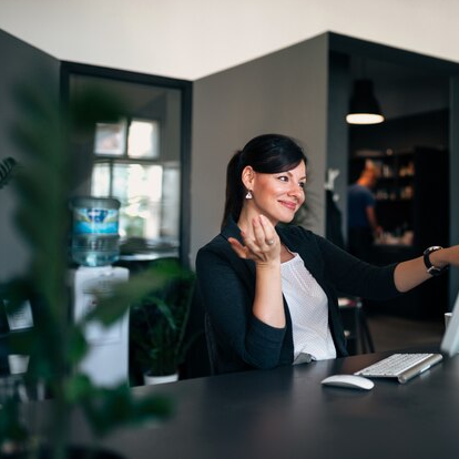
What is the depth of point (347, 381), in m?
1.477
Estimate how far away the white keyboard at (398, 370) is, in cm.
166.7
